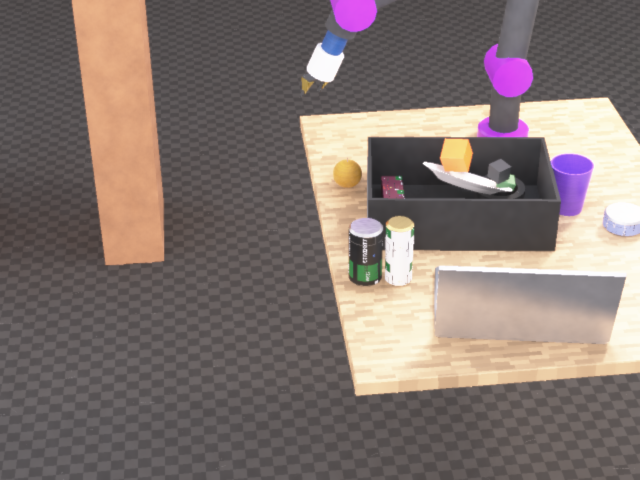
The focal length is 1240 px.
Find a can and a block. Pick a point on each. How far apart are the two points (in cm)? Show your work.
Can: at (622, 219), depth: about 253.8 cm
Block: at (456, 155), depth: about 257.6 cm
Difference across the image: about 36.2 cm
Depth difference = 257.6 - 253.8 = 3.8 cm
Distance = sqrt(difference across the image^2 + depth difference^2) = sqrt(36.2^2 + 3.8^2) = 36.4 cm
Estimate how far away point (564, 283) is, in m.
2.12
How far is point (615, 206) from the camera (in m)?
2.58
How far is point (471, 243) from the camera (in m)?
2.50
